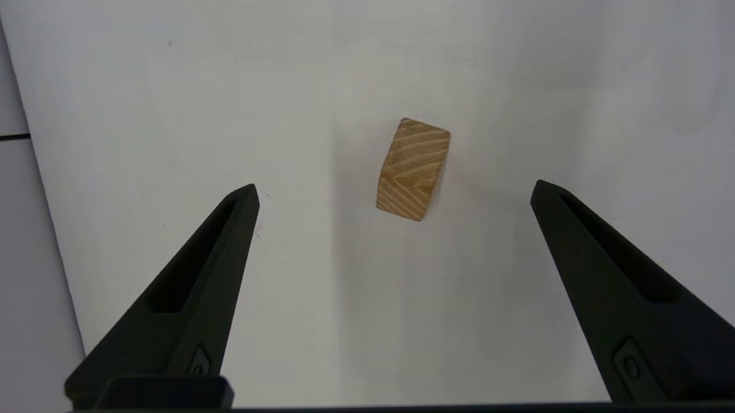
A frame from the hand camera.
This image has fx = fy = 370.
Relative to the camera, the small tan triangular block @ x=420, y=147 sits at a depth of 17 centimetres.
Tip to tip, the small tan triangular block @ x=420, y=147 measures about 5 centimetres.
